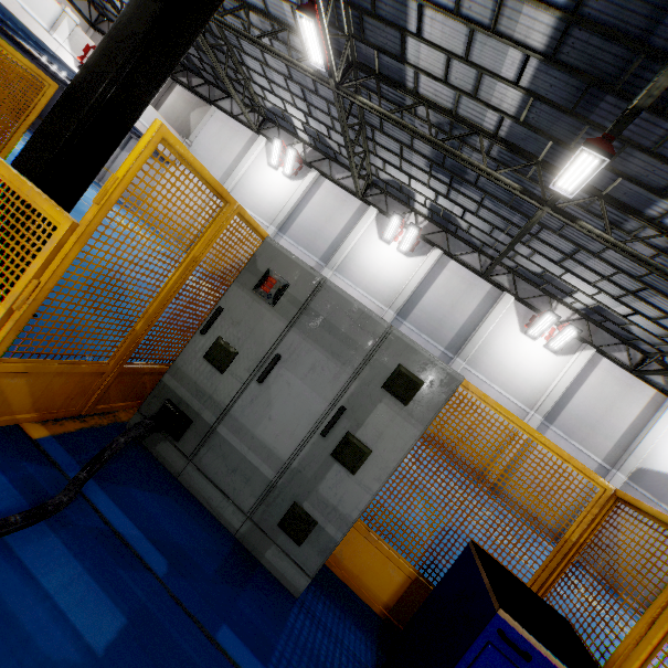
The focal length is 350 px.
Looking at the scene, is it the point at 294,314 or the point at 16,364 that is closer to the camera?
the point at 16,364

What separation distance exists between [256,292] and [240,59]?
18625 mm

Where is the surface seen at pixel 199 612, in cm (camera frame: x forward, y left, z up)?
(220, 83, -171)

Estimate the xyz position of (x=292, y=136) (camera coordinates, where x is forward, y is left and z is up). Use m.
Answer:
(19.95, 2.40, 11.31)

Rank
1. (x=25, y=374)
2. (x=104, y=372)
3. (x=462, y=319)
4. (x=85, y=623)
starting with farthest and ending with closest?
1. (x=462, y=319)
2. (x=104, y=372)
3. (x=25, y=374)
4. (x=85, y=623)

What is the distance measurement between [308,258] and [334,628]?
17411mm

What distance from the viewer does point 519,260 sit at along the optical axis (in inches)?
625

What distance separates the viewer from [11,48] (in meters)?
4.14

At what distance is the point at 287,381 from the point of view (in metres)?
3.00

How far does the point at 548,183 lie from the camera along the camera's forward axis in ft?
35.0

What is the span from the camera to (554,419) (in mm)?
16124

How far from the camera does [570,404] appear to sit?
16.1 m

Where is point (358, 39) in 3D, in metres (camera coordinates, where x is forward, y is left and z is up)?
(10.37, -0.72, 8.79)

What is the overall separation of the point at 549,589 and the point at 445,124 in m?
12.3

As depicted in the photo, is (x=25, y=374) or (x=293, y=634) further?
(x=293, y=634)

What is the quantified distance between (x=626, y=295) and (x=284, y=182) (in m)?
16.6

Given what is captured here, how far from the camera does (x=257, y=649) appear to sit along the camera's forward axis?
2250 millimetres

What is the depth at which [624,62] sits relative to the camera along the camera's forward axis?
6.65 metres

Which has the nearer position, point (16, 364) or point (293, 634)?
point (16, 364)

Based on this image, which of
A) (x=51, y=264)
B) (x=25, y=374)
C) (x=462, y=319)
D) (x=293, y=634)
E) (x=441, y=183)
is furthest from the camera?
(x=462, y=319)

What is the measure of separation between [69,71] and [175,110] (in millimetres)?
6843

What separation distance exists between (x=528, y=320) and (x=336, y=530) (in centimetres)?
1679

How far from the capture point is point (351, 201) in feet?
61.9
